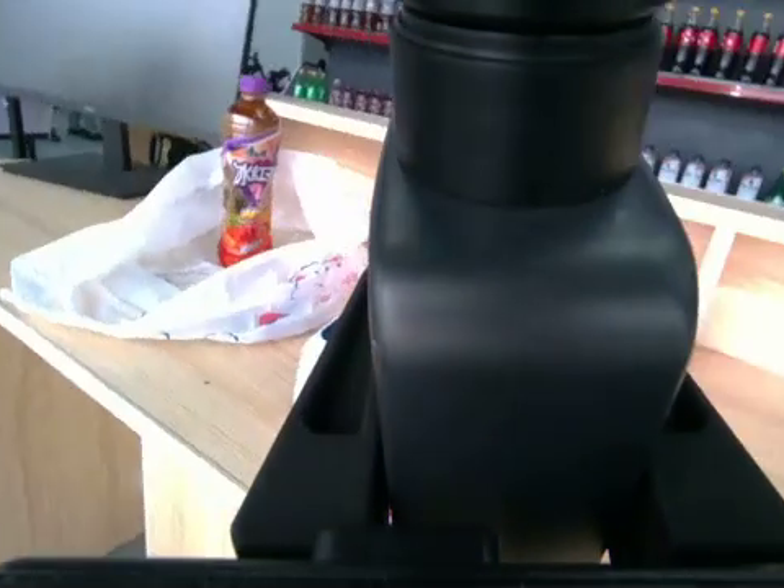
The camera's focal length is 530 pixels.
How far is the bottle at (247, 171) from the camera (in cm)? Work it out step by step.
Physical size: about 4.9 cm
Edges: (225, 171), (273, 173)
Apparent size = sqrt((273 - 225)^2 + (173 - 171)^2) = 48 px
Distance from the camera = focal length * physical size / apparent size = 530 * 4.9 / 48 = 54.1 cm
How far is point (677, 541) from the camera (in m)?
0.064
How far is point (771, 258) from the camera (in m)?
0.519
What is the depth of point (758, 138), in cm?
158.6
